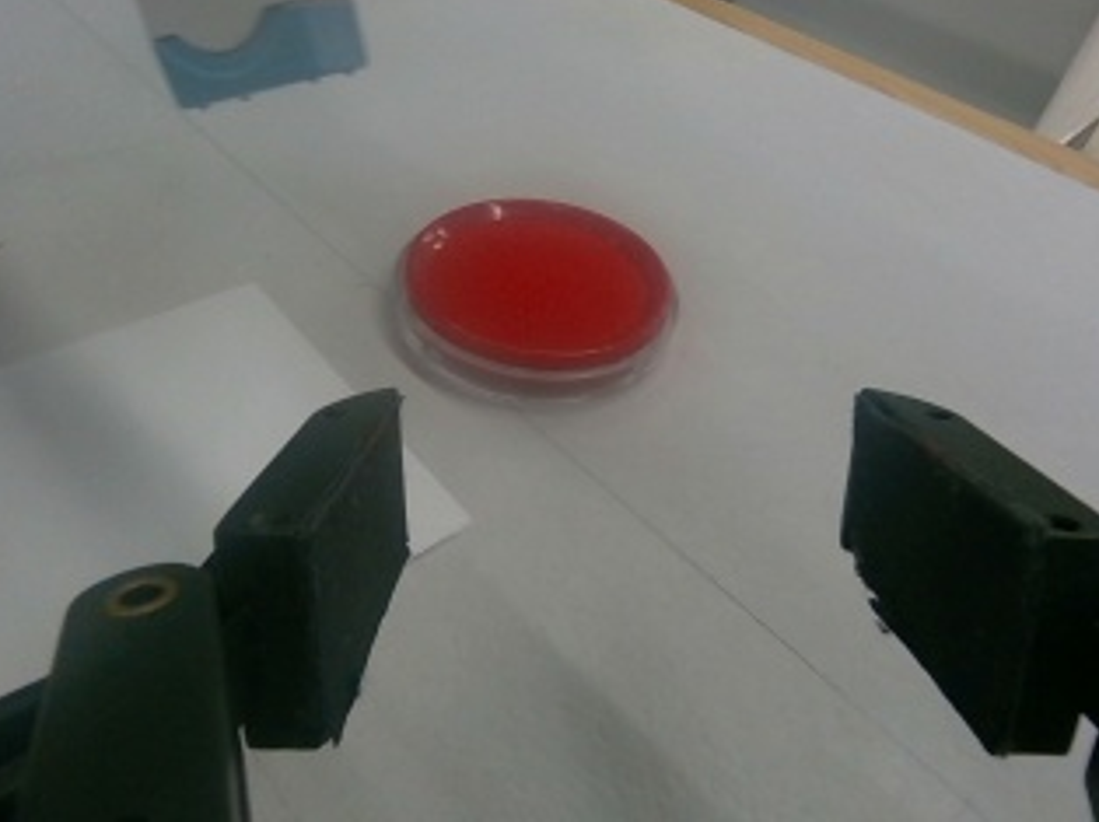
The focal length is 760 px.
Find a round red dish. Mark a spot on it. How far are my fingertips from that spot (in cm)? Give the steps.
Where the fingertips would meet: at (619, 445), depth ≈ 11.2 cm
Round red dish: at (537, 288), depth ≈ 21.2 cm
Forward = object depth - fingertip depth = 21.2 - 11.2 = 10.0 cm
Right of the fingertips ≈ -1.5 cm
Down from the fingertips ≈ -3.8 cm
Distance = √(forward² + right² + down²) = √(10.0² + (-1.5)² + (-3.8)²) = 10.8 cm
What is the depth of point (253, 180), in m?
0.258
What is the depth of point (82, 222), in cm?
23.0
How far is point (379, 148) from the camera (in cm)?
28.4
